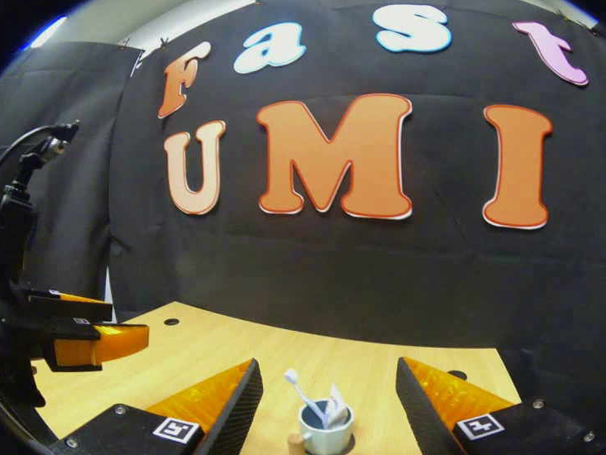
- Is the spot at pixel column 425, row 312 nearer to the camera than the knobbed handle at column 294, row 447, or the other way round?
- The knobbed handle at column 294, row 447
- Work out how far the dark coaster at column 350, row 444 is from the knobbed handle at column 294, row 447. In inches, please.
- 4.1 inches
- Of the spot at pixel column 216, row 98 and the dark coaster at column 350, row 444, which has the smaller depth?
- The dark coaster at column 350, row 444
- Judging from the image, how far is the spot at pixel column 305, row 343 from the spot at pixel column 341, row 147, in inches?
- 23.2 inches
- Does the camera see the spot at pixel column 305, row 343 from a shorter distance than the spot at pixel column 430, row 63? Yes or no?
- No
- Checking: how far is the spot at pixel column 341, row 147 from my camera right now, in inches?
- 23.6 inches
- Depth estimate for the spot at pixel column 432, row 231, please. In inches, please.
- 21.7 inches
- What's the distance to the spot at pixel column 503, row 244 from the camera position, in inches?
- 18.9 inches
